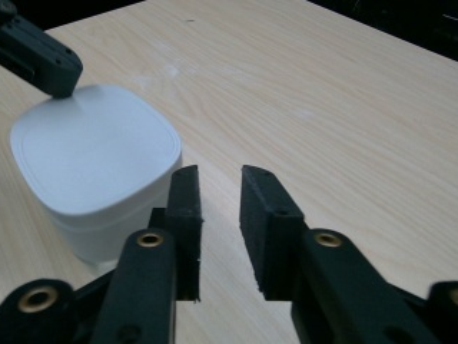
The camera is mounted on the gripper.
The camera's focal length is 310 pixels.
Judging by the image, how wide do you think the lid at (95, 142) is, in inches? 2.9in.
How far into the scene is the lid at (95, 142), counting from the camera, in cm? 15.4cm.
